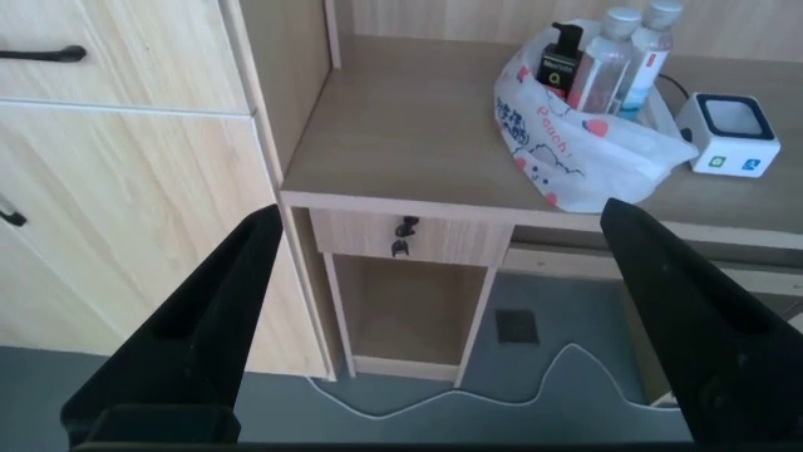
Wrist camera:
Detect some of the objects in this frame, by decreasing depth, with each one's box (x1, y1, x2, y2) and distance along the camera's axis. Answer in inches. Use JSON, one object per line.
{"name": "wooden cabinet", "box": [0, 225, 123, 354], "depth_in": 32.0}
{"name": "wooden cabinet", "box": [0, 104, 326, 375], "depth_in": 22.1}
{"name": "white square device", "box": [675, 93, 780, 177], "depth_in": 20.8}
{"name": "clear plastic bottle", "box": [610, 0, 683, 121], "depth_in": 19.2}
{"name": "clear plastic bottle", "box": [568, 8, 641, 113], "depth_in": 19.0}
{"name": "white plastic bag", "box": [494, 29, 698, 213], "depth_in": 18.9}
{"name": "wooden cabinet", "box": [0, 0, 250, 113], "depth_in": 15.6}

